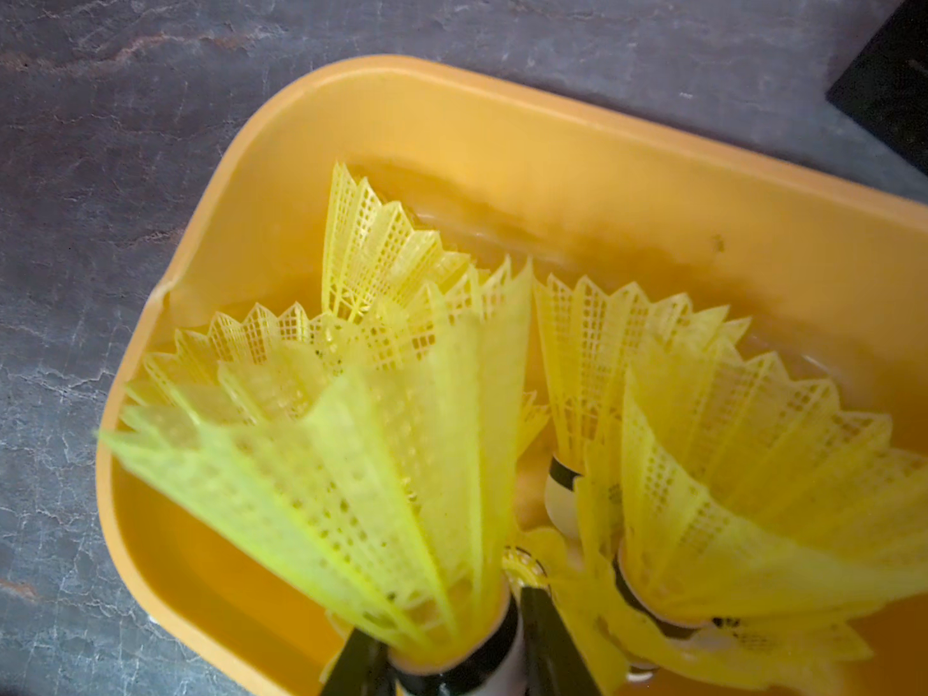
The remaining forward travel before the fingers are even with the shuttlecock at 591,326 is 5.1 cm.
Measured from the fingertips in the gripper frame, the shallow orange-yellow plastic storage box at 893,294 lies 11.6 cm right, 5.4 cm up and 5.0 cm forward.
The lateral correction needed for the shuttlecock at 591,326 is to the right.
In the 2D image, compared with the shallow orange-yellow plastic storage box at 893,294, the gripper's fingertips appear lower.
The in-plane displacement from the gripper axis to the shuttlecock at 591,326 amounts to 3.6 cm right and 4.5 cm up.
